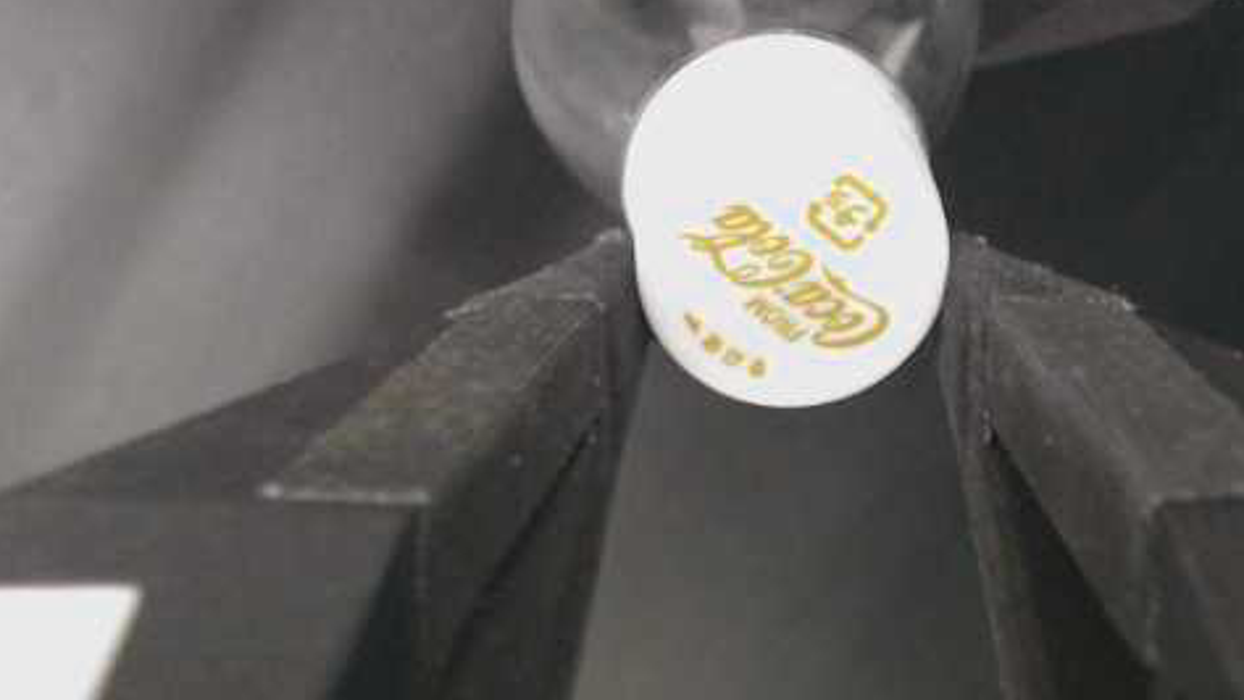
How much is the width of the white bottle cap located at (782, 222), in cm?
Around 2.8cm, I'd say.

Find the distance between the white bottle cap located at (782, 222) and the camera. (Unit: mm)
The camera is 152mm from the white bottle cap located at (782, 222).

